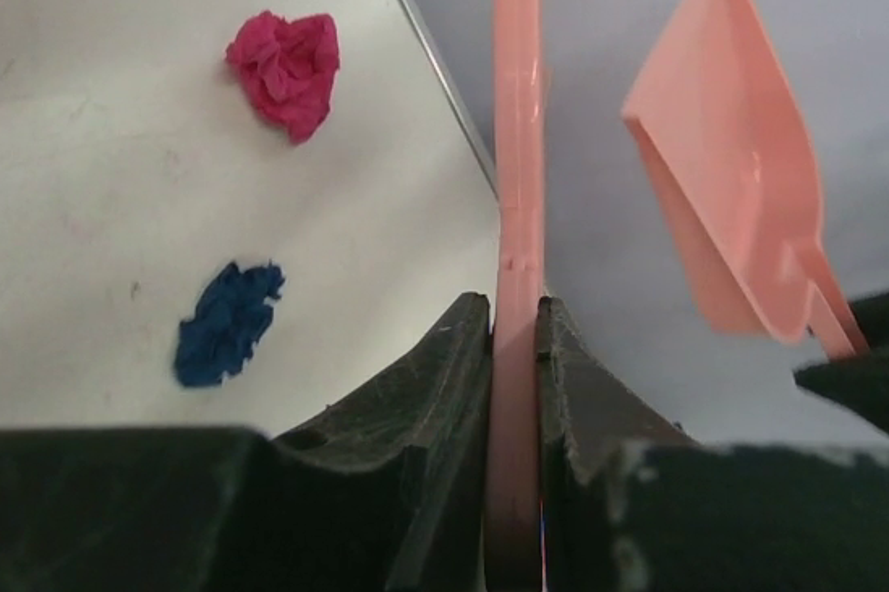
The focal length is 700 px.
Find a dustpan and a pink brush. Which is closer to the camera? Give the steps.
Dustpan: at (711, 114), depth ≈ 28.5 cm
Pink brush: at (520, 83), depth ≈ 14.9 cm
Comparison: 14.9 < 28.5
Answer: pink brush
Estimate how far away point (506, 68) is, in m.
0.15
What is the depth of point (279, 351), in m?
0.31
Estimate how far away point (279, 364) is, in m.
0.31
